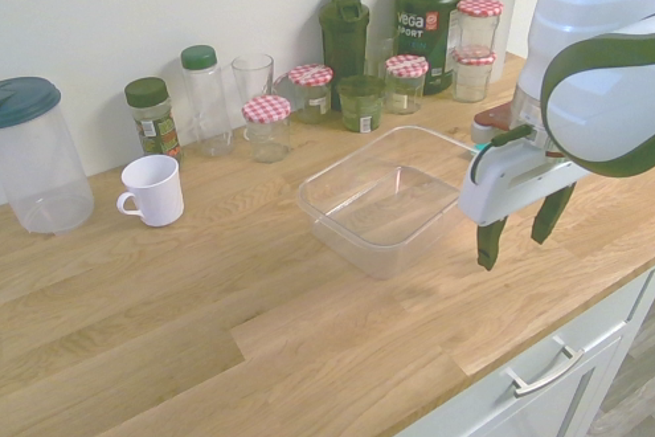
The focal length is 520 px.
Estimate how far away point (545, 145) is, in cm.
49.4
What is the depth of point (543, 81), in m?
0.470
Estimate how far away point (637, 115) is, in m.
0.330
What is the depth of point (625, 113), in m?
0.334
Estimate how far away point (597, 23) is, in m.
0.418
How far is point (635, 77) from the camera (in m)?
0.326
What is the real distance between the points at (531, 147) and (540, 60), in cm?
8.5
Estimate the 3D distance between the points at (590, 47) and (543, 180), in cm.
21.4
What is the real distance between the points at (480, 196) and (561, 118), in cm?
14.9
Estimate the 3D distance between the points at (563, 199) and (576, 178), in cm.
3.7
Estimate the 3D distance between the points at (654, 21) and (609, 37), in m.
0.057
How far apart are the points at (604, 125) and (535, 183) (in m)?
0.196
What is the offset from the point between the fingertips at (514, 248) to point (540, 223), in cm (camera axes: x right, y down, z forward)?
3.4, -3.0, 0.3
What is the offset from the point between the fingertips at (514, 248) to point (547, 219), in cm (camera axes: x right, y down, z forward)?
3.6, -3.6, -0.8
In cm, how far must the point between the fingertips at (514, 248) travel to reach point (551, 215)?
5.8
